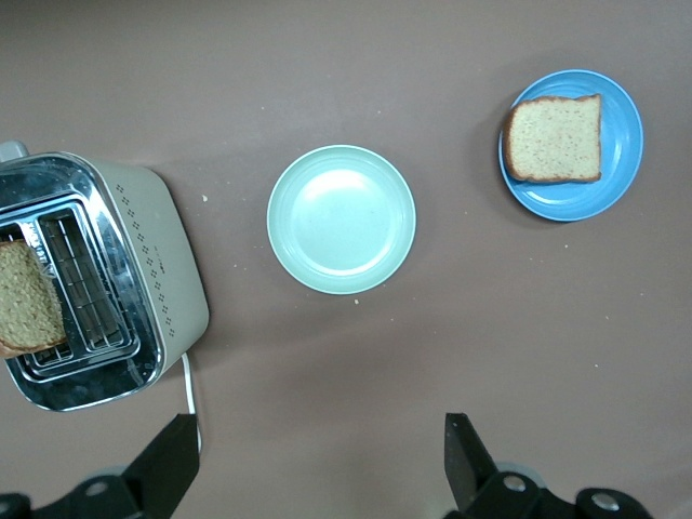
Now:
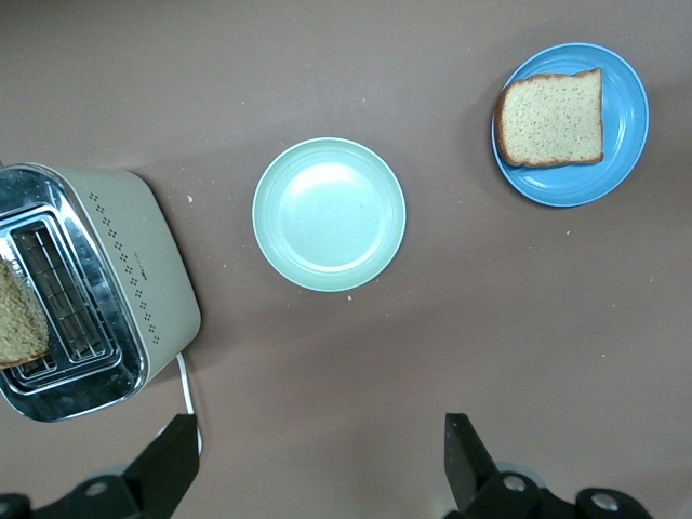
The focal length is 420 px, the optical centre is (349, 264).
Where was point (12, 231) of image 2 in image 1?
[39, 218]
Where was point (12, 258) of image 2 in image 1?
[37, 245]
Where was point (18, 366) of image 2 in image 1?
[33, 353]
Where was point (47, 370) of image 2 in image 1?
[60, 359]
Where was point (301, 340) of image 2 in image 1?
[306, 341]
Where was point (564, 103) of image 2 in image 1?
[567, 124]
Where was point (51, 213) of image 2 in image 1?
[80, 201]
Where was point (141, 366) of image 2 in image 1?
[158, 357]
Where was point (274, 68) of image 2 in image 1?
[294, 77]
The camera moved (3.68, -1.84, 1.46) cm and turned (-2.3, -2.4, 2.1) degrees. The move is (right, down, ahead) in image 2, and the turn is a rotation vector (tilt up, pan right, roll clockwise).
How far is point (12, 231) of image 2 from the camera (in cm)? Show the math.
Same point in image 1: (39, 218)
Lens distortion: small
With the camera's turn undone = (39, 218) rotated by (2.3, 2.4, -2.1) degrees = (62, 213)
Shift in x = 62 − 12 = 50 px
Pixels from centre = 62 − 349 = -287 px
Depth = (focal length × move right − pixels from centre × move ahead) / shift = (420 × 3.68 − (-287) × 1.46) / 50 = (1545.6 − (-419.02)) / 50 = 1964.62 / 50 = 39.3 cm
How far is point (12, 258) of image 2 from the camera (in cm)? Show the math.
Same point in image 1: (37, 245)
Lens distortion: small
With the camera's turn undone = (37, 245) rotated by (2.3, 2.4, -2.1) degrees = (62, 240)
Shift in x = 62 − 12 = 50 px
Pixels from centre = 62 − 349 = -287 px
Depth = (focal length × move right − pixels from centre × move ahead) / shift = (420 × 3.68 − (-287) × 1.46) / 50 = (1545.6 − (-419.02)) / 50 = 1964.62 / 50 = 39.3 cm
